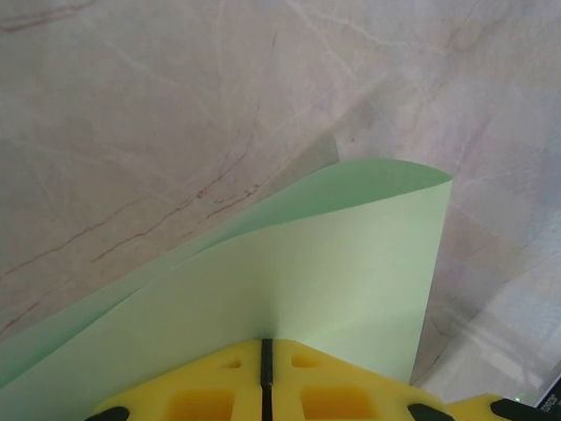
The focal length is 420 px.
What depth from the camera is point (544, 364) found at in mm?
342

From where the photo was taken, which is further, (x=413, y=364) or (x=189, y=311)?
(x=413, y=364)

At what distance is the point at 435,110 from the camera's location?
0.100 meters

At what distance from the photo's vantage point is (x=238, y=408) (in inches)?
2.43

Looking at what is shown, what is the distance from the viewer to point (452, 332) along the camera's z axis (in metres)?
0.170

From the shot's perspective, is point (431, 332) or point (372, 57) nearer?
point (372, 57)

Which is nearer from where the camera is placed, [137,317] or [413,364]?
[137,317]

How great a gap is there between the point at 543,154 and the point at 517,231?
0.033 metres

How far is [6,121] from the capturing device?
46 millimetres

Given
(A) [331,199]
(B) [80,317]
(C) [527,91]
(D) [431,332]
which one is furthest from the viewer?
(D) [431,332]

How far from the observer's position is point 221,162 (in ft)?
0.220

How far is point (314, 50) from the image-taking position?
0.230ft

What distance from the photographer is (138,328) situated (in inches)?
2.63

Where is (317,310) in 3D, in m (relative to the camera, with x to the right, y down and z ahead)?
(0.008, 0.022, 0.094)

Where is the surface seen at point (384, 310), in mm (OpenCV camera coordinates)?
(28, 27, 114)

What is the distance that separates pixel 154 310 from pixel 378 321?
0.069m

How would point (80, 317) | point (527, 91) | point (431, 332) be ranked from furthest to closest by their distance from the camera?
1. point (431, 332)
2. point (527, 91)
3. point (80, 317)

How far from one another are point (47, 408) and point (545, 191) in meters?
0.188

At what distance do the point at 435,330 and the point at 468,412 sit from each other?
0.031m

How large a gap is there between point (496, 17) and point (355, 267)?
69 millimetres

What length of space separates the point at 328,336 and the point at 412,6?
0.245ft

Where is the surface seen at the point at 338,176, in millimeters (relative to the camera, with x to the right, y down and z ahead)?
(12, -7, 84)

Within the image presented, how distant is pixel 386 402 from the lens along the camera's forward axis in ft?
0.209
